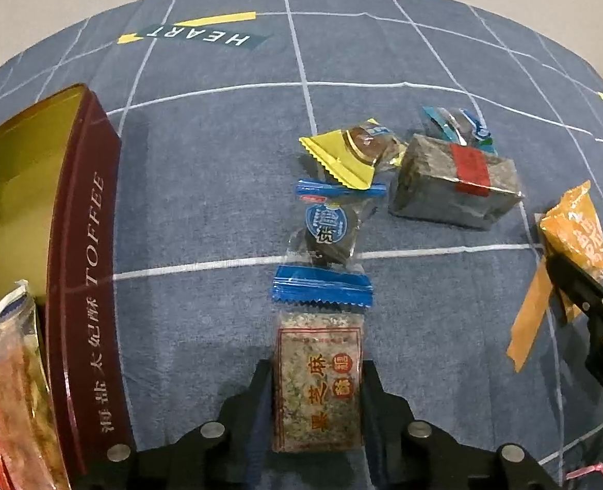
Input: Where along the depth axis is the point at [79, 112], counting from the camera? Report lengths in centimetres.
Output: Close to 12 cm.
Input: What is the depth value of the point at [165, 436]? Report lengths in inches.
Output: Looks like 4 in.
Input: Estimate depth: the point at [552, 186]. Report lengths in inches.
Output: Close to 7 in.
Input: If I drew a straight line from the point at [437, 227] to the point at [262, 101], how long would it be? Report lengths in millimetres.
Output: That's roughly 130 mm.
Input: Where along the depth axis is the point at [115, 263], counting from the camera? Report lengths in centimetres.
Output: Maybe 14 cm.
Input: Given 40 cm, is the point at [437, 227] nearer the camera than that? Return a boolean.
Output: true
